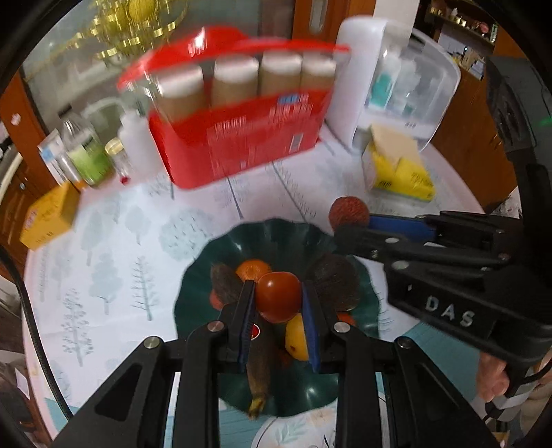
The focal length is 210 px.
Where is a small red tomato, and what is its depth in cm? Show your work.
Location: (276, 289)
Edge pixels: (277, 271), (280, 323)
Size in the image = sqrt((280 - 277)**2 + (323 - 271)**2) = 52 px
Physical size ~ 2.9 cm
Distance = focal length * physical size / size in the image = 210 * 2.9 / 52 = 11.7 cm
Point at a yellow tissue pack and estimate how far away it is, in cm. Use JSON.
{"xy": [393, 167], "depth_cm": 30.6}
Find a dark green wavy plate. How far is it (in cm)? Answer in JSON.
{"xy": [286, 244], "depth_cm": 27.5}
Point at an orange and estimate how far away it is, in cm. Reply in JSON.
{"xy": [252, 270], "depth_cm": 22.7}
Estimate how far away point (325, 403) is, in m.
0.168
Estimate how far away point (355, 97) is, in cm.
29.1
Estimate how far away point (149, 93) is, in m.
0.163
